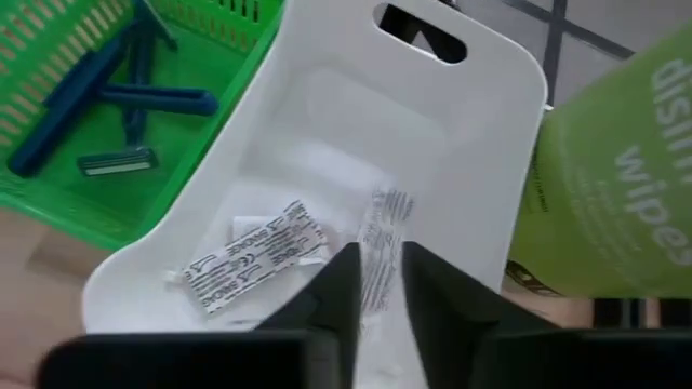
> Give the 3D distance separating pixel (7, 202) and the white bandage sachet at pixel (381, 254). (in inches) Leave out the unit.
7
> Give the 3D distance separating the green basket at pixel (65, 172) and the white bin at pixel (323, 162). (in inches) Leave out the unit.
5
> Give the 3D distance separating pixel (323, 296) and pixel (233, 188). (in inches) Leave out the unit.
6
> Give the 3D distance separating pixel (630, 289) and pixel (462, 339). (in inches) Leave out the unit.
5
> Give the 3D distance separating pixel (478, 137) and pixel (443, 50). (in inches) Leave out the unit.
2
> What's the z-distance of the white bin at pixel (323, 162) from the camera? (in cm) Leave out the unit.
22
